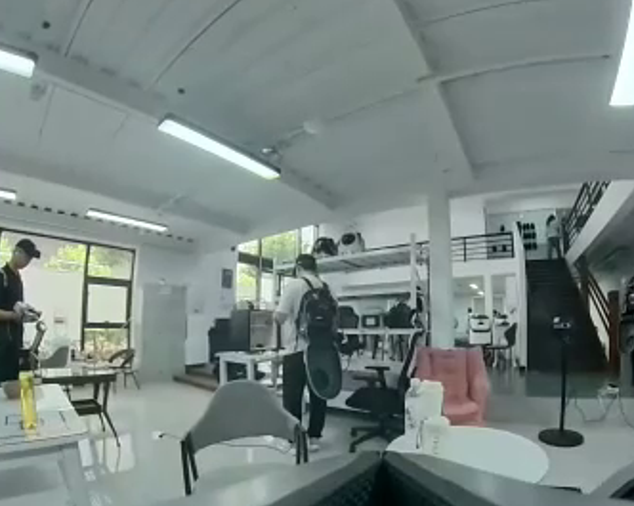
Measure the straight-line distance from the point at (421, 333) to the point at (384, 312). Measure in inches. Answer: My estimate is 24.7 in.
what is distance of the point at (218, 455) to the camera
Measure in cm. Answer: Depth: 204.3 cm.
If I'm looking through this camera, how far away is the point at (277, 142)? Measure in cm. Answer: Its depth is about 289.4 cm.
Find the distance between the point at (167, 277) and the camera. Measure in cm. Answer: It's roughly 518.6 cm from the lens.
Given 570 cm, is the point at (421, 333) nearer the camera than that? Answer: Yes
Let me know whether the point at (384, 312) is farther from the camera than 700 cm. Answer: No
